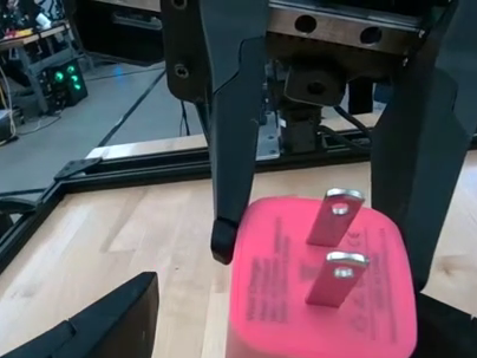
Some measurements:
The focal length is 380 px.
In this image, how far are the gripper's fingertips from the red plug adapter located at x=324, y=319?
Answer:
1.7 in
